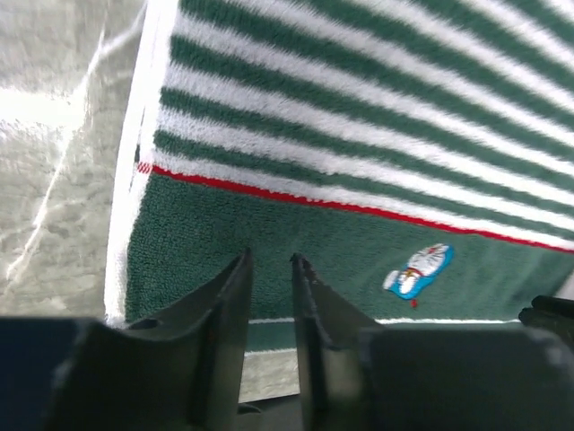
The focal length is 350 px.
Query: Compare the depth of the spot at (199, 358) and the spot at (508, 280); which is closer to the camera?
Result: the spot at (199, 358)
Query: Between the spot at (369, 37) and the spot at (461, 394), which is further from where the shot was taken?
Result: the spot at (369, 37)
Query: Between the spot at (407, 390) and the spot at (21, 273), what's closest to the camera?
Result: the spot at (407, 390)
Query: Camera-to-spot at (461, 290) range in cm?
Result: approximately 25.4 centimeters
Query: how far the spot at (21, 273) from the spot at (369, 37)
Give it in cm.
Result: approximately 18.0 centimeters
Query: Find the real distance, not the image one, between the spot at (508, 280) and the spot at (199, 358). Give it in cm.
Result: approximately 27.5 centimeters
